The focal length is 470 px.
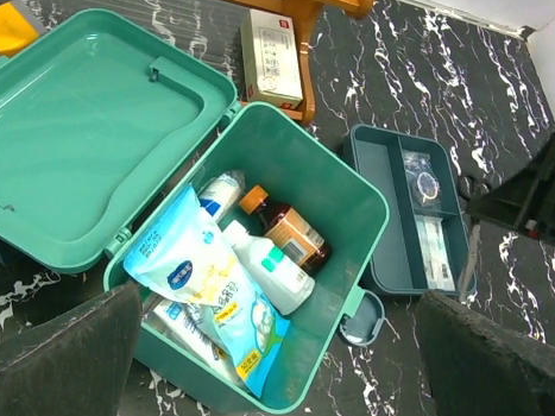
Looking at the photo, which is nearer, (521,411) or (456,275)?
(521,411)

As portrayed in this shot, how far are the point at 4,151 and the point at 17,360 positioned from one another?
0.300m

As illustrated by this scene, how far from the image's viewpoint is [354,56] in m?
0.677

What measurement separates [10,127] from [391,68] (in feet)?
1.741

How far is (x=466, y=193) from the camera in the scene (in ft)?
2.166

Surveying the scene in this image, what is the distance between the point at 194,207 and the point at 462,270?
35.2cm

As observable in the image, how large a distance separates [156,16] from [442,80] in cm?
44.8

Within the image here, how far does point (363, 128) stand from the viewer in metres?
0.583

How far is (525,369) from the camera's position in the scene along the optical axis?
0.265 feet

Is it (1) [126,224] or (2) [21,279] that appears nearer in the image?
(1) [126,224]

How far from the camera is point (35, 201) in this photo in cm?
32.1

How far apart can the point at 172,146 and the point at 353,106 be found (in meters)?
0.339

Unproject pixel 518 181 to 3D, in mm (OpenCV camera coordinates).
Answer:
(236, -26, 452)

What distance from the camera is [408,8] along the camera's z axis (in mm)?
787

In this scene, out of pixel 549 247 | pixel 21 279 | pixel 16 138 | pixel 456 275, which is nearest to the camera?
pixel 16 138

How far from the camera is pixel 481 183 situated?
0.679 meters

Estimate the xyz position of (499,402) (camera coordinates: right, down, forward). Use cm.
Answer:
(4.4, 3.8, 8.9)

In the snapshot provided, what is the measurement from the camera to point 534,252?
673 millimetres

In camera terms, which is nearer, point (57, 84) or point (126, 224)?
point (126, 224)

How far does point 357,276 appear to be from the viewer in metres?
0.368

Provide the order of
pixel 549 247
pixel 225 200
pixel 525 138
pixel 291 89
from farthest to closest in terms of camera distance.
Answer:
pixel 525 138
pixel 549 247
pixel 291 89
pixel 225 200

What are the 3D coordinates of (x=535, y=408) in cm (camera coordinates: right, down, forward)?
(4.4, 3.4, 7.6)

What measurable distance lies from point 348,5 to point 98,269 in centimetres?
33.6
